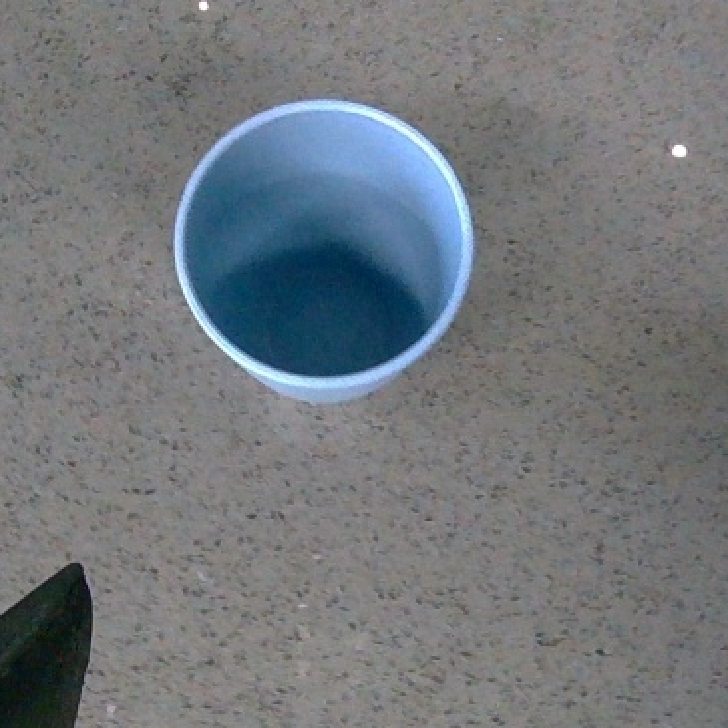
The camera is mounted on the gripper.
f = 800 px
- Left or right of the claw is the cup?
= left
